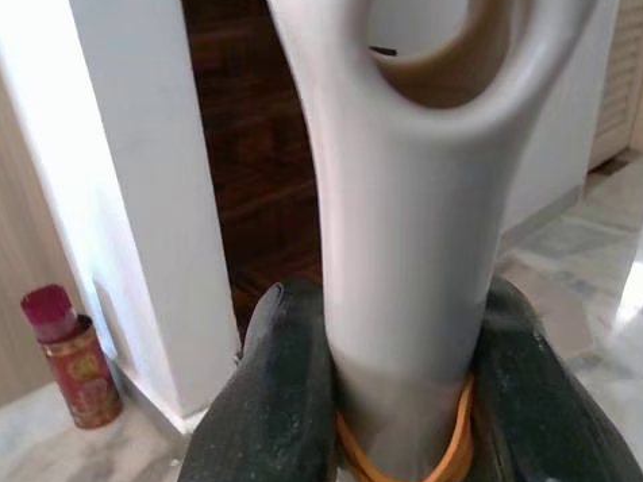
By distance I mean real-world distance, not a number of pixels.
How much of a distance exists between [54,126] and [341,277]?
0.979 meters

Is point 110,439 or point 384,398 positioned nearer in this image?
point 384,398

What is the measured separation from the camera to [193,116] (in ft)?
2.822

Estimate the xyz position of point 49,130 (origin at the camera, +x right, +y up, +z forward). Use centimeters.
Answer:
(-45.2, 18.4, 95.2)

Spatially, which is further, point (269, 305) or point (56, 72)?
point (56, 72)

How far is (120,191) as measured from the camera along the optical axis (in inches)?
32.53

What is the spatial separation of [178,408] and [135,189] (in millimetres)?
428

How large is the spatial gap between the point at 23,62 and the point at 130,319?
0.458 metres

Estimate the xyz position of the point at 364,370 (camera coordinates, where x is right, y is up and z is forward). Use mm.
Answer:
(5, -16, 69)

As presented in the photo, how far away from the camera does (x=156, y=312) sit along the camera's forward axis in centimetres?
91.2

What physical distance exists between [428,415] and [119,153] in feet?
2.669

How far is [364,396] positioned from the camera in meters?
0.070

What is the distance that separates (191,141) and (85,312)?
62.1 cm

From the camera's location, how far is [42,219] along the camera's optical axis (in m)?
1.180

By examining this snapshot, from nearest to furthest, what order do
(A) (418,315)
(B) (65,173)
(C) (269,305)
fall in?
(A) (418,315) < (C) (269,305) < (B) (65,173)

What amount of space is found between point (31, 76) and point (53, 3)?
21.7cm

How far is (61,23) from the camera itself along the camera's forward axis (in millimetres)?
746

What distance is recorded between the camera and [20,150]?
110.8 cm

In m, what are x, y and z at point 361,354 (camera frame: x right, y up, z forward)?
(0.005, -0.014, 0.068)

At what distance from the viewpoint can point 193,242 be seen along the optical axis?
0.914m

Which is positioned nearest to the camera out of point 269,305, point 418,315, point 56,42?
point 418,315

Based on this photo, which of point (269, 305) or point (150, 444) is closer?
point (269, 305)

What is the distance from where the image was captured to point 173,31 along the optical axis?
2.645ft
